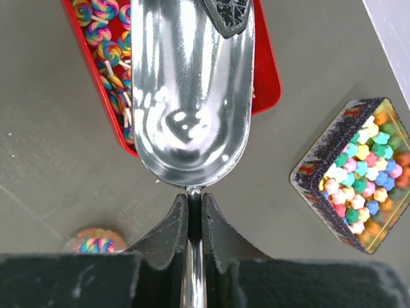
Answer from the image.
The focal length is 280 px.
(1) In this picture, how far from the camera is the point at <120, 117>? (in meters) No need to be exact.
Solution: 0.28 meters
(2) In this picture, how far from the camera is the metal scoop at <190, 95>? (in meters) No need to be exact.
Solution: 0.13 meters
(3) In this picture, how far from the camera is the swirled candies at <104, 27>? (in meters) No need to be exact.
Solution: 0.29 meters
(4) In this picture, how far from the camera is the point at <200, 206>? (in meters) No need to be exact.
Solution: 0.13 meters
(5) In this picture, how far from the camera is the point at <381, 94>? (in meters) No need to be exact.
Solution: 0.46 meters
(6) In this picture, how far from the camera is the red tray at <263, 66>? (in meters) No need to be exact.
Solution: 0.33 meters
